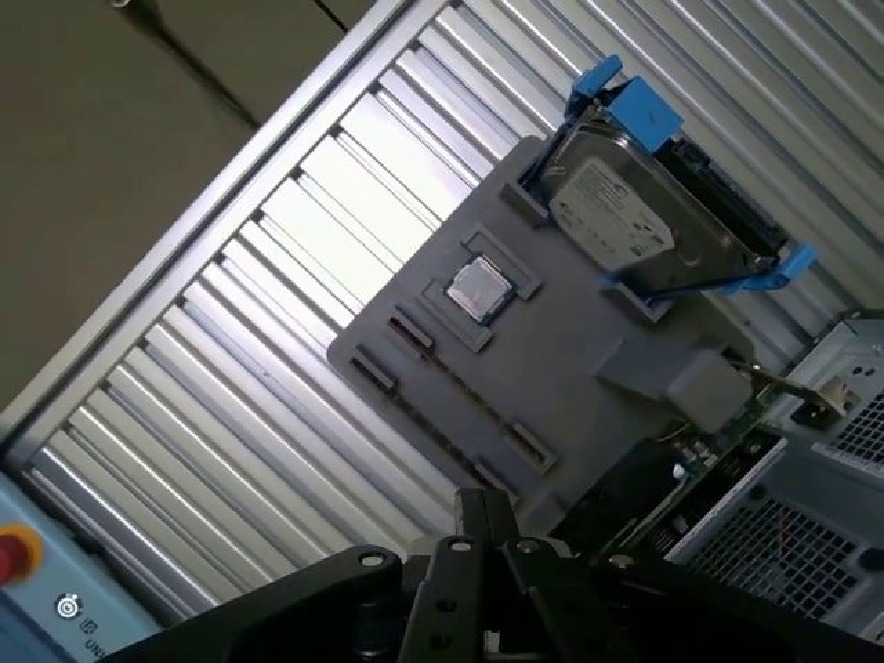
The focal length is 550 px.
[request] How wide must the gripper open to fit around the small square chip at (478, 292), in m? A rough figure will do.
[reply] 0.03 m
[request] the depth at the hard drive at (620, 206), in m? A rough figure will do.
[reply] 0.27 m
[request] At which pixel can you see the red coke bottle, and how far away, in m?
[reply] There isn't a red coke bottle in this view.
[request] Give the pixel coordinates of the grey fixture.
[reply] (580, 351)
